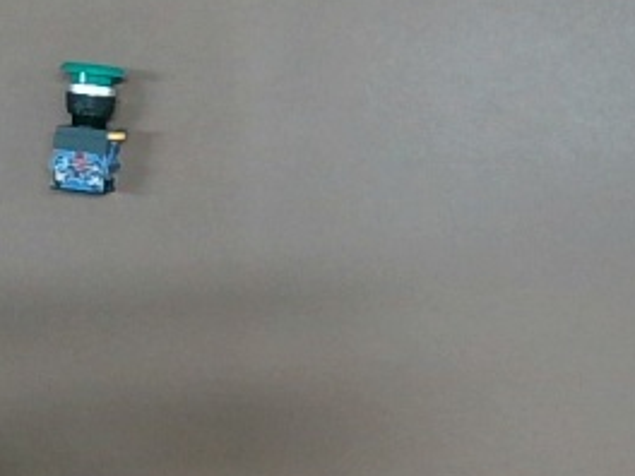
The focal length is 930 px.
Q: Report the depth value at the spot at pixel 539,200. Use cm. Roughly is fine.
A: 58
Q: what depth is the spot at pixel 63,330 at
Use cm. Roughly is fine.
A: 61
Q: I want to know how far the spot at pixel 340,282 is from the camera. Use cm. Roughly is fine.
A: 59
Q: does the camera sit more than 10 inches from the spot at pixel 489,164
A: Yes
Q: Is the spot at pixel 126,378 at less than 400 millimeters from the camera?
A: No
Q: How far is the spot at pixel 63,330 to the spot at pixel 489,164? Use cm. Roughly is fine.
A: 29
